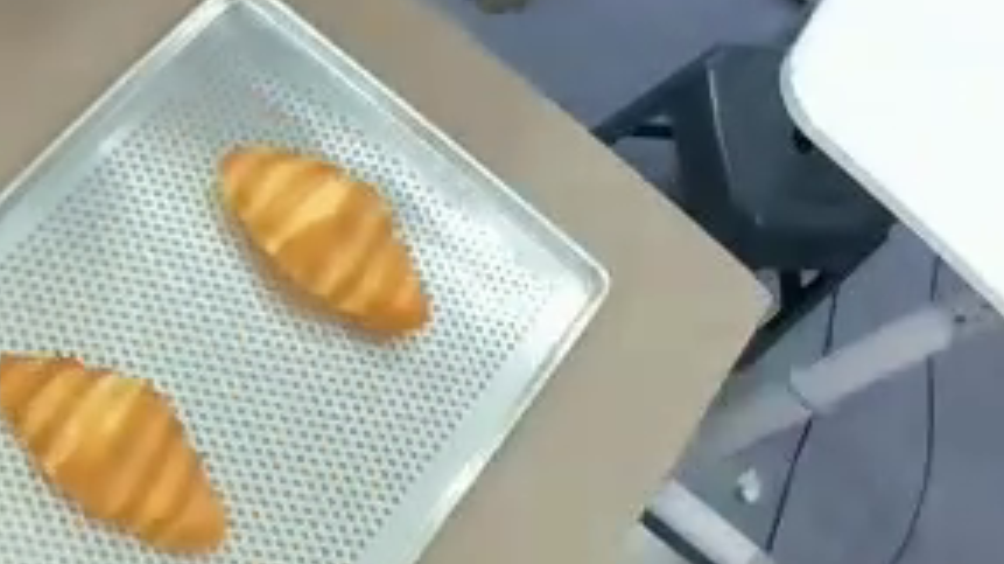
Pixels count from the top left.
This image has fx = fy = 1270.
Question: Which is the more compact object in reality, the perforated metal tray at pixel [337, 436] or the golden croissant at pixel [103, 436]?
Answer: golden croissant

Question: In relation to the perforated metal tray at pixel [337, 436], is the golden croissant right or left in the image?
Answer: left

